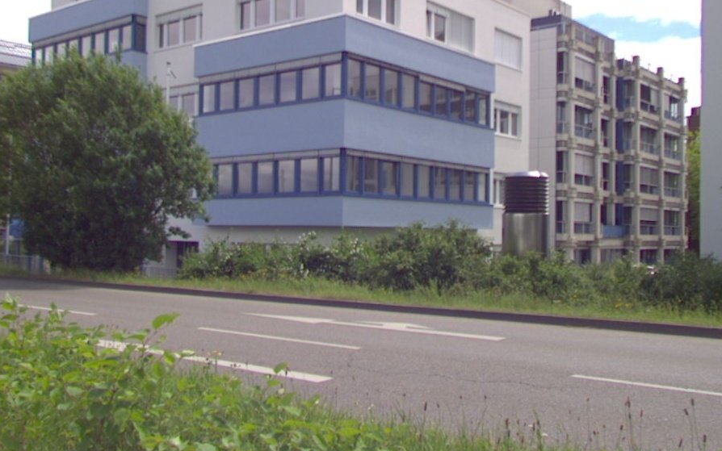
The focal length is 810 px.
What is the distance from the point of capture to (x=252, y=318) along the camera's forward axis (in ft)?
42.5

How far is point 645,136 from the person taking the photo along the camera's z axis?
244ft

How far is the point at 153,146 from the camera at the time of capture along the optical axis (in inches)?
805

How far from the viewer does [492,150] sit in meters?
39.5

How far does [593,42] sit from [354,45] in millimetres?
37098

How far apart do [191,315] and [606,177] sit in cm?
6117

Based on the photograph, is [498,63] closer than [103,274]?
No

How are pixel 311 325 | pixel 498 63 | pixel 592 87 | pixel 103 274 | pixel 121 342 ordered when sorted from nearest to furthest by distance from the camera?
pixel 121 342, pixel 311 325, pixel 103 274, pixel 498 63, pixel 592 87

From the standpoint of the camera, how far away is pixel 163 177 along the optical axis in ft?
67.3

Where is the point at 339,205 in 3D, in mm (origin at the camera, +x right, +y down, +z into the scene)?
(-826, -754, 30748)

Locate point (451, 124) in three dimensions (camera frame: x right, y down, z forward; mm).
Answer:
(4066, -4437, 36577)

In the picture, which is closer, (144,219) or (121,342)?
(121,342)

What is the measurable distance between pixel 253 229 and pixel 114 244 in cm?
1368

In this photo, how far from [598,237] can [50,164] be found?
49.0 metres

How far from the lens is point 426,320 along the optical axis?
491 inches

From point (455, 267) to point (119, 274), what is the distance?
908 centimetres

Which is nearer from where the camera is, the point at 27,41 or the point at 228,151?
the point at 228,151

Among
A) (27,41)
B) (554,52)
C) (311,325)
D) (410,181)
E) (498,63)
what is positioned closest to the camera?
(311,325)

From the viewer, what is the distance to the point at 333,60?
3127 cm

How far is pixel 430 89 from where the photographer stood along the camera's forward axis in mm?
35766

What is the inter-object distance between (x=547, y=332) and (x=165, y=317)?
19.7 feet

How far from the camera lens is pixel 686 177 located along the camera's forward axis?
79586 millimetres

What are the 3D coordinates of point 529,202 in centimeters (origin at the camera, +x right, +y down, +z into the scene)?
(492, -65, 2372)
